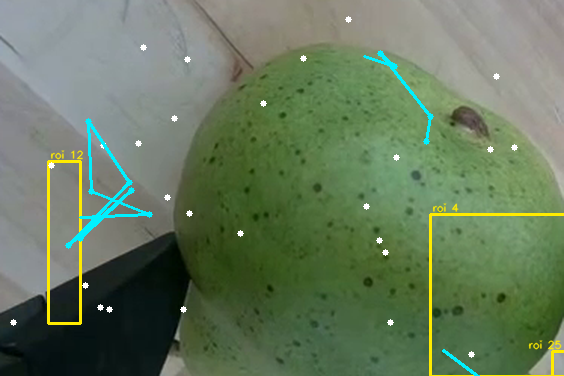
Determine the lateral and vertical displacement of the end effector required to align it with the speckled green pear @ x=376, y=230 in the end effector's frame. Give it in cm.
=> Left 0.4 cm / up 2.0 cm
